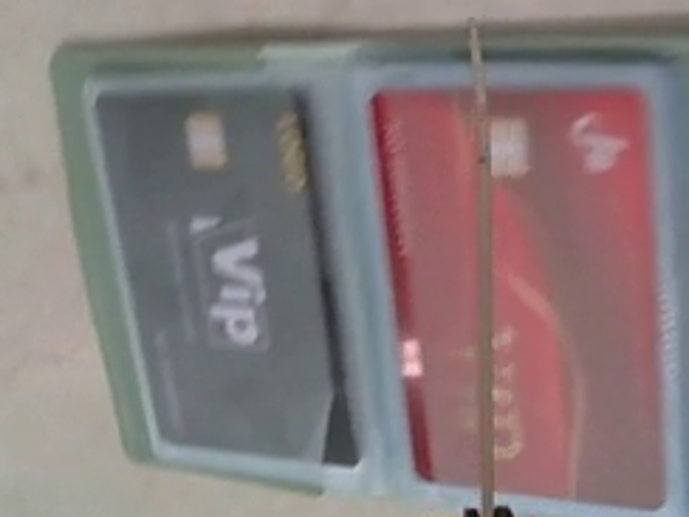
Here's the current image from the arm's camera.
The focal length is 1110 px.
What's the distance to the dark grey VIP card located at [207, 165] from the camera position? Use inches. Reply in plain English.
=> From the viewpoint of this photo, the dark grey VIP card located at [207, 165] is 9.5 inches away.
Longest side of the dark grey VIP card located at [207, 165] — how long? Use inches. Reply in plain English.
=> The longest measurement of the dark grey VIP card located at [207, 165] is around 3.4 inches.
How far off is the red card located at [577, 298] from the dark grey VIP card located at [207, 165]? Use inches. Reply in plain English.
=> In the real scene, the dark grey VIP card located at [207, 165] and the red card located at [577, 298] are separated by 3.4 inches, point to point.
